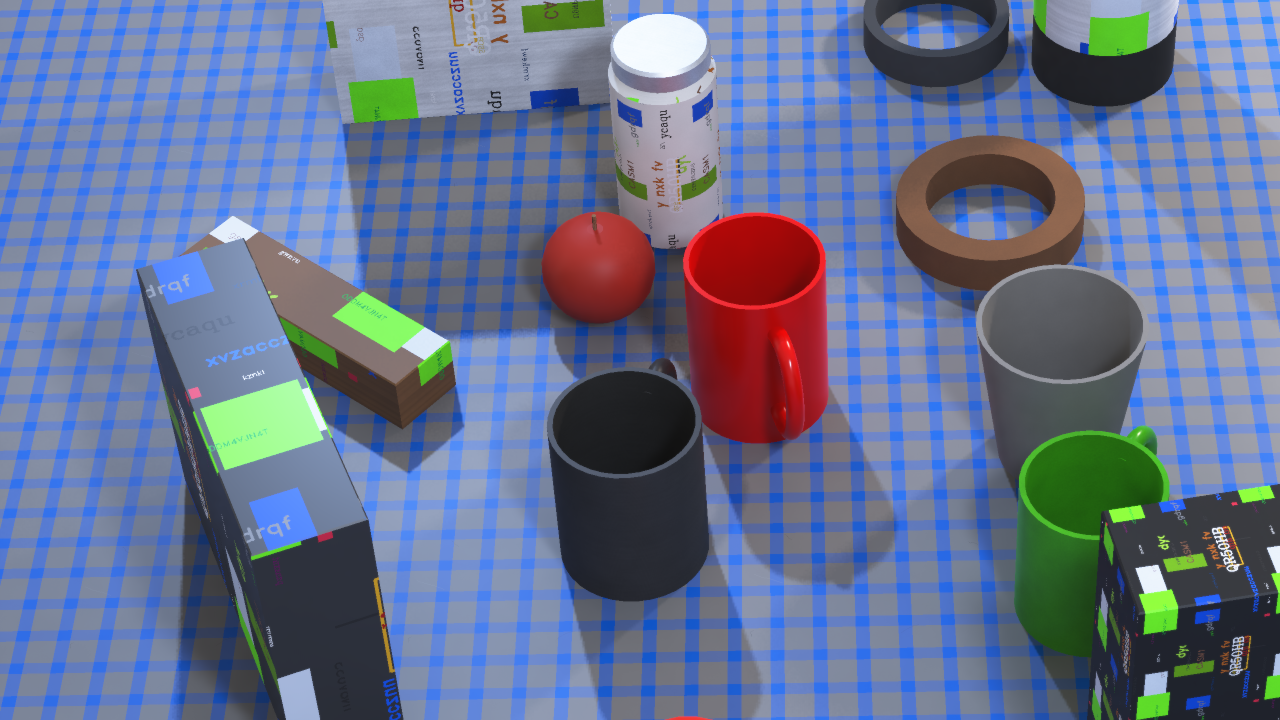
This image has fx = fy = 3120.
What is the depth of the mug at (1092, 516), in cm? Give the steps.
True size ≈ 11.7 cm
Edge pixels: (1087, 656), (1096, 431)
Size in the image = √((1096 − 1087)² + (656 − 431)²) = 225 px
Distance = focal length × true size / size in the image = 3120 × 11.7 / 225 = 162.2 cm
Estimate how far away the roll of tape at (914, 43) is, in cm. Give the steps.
True size ≈ 8.9 cm
Edge pixels: (864, 43), (1007, 43)
Size in the image = 1007 − 864 = 143 px
Distance = focal length × true size / size in the image = 3120 × 8.9 / 143 = 194.2 cm
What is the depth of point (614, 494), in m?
1.597
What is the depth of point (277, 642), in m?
1.520
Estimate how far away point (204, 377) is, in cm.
156.1
